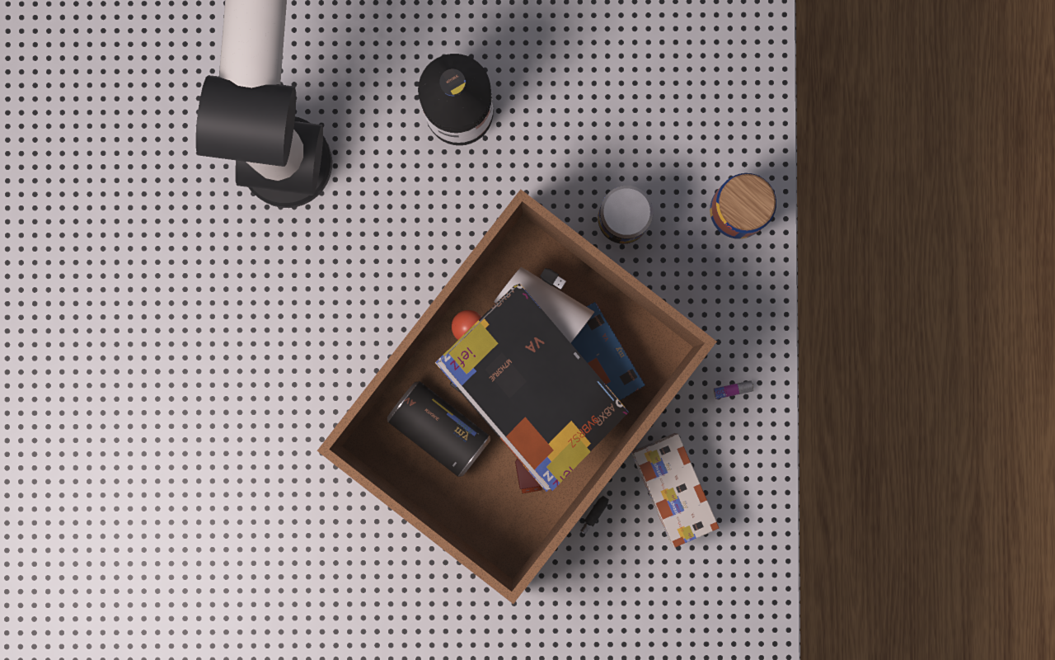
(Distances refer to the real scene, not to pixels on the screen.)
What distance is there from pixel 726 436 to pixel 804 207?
740 millimetres

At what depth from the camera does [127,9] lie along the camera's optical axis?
10.836 ft

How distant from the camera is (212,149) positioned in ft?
9.16

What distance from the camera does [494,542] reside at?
10.762ft

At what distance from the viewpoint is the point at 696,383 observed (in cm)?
328.9

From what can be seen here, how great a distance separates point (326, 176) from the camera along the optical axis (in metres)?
3.26

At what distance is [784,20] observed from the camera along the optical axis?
330.2 centimetres

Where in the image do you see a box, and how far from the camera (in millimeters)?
(675, 490), 3208 millimeters

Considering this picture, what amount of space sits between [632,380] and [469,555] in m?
0.32

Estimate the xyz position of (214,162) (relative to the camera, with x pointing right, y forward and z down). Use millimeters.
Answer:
(-405, 3297, -217)

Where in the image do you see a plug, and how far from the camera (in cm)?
(595, 513), 327.0 cm

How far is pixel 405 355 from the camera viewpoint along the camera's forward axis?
10.304 feet

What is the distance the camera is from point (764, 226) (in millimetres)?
3176

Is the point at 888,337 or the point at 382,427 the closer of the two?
the point at 382,427

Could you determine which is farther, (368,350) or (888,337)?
(888,337)

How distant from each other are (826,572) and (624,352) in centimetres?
83.8

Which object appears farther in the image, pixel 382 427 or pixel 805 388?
pixel 805 388

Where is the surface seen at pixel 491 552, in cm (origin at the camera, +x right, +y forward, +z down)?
(-4.6, 328.0, 28.6)

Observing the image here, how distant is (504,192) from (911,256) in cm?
88.9
